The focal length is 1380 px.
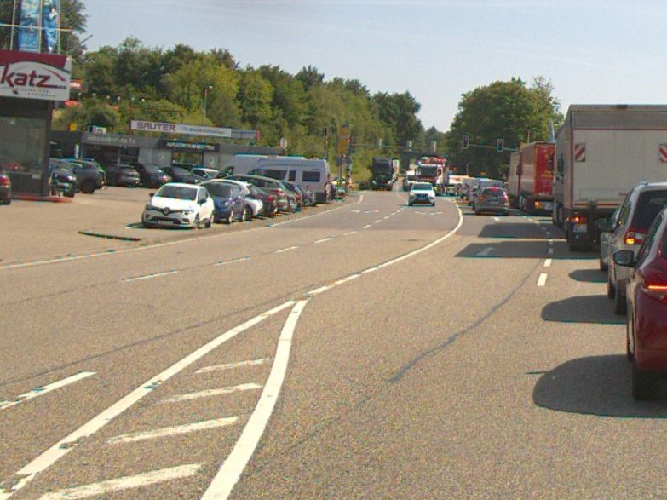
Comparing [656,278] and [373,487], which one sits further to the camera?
[656,278]

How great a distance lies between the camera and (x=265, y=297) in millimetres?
20087

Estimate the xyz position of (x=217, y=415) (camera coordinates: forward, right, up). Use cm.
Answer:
(986, -80, -110)

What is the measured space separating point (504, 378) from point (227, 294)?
31.5 feet

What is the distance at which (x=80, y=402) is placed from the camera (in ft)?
34.3

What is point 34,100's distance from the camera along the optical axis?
48876 mm

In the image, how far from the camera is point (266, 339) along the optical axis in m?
14.7

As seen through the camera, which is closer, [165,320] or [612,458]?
[612,458]

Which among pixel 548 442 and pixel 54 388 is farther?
pixel 54 388

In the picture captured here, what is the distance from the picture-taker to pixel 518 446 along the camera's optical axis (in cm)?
858

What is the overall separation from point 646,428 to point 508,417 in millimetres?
999

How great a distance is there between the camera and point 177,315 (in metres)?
17.4

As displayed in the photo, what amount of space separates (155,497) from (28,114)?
159 feet

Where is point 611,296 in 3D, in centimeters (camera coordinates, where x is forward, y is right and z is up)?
(2077, 424, -70)

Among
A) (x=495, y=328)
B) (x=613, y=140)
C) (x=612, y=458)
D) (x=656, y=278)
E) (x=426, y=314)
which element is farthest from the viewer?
(x=613, y=140)

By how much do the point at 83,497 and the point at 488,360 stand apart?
20.9 feet

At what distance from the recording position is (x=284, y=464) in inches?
317

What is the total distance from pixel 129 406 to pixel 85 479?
2.43 m

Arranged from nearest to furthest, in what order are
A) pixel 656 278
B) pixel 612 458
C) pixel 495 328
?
pixel 612 458 → pixel 656 278 → pixel 495 328

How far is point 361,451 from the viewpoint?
28.1 feet

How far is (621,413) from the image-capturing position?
388 inches

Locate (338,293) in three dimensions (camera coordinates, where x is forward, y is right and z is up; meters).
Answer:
(21.14, 0.09, -0.63)

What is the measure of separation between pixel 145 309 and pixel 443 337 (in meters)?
4.92
